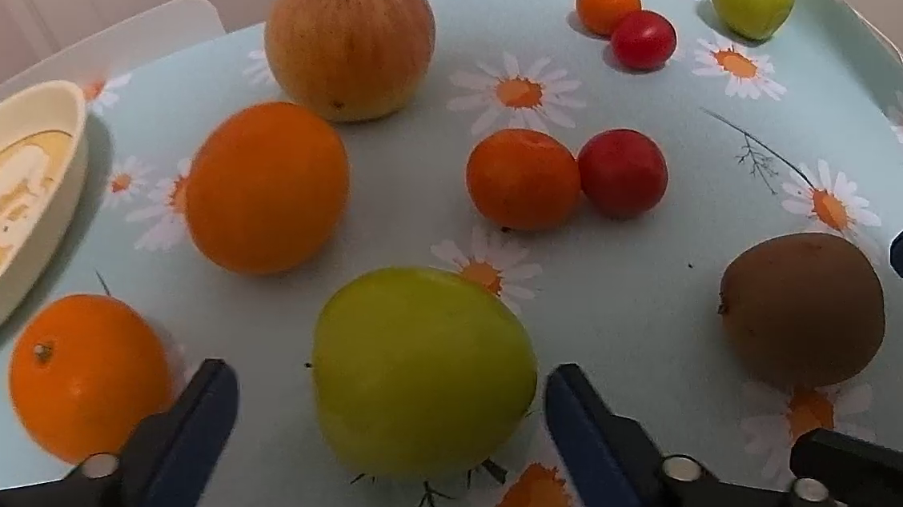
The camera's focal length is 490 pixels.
Which direction, as seen by the camera, would carry the striped apple @ x=351, y=45 toward the orange @ x=89, y=377 rather than away from it: right or left?
Left
In a re-render with exponential distance fog, which would show stronger contrast, the large green apple @ x=423, y=373 or the striped apple @ x=351, y=45?
The large green apple
If the striped apple @ x=351, y=45 were shoved sideways into the orange @ x=89, y=377, which side of the striped apple @ x=351, y=45 would take the hit, right or left, as the camera sees it?
Left
Under the convention that brightness falls off with distance from the lens in a depth image, which object shows up more brightly, the striped apple @ x=351, y=45 or the orange @ x=89, y=377?
The orange
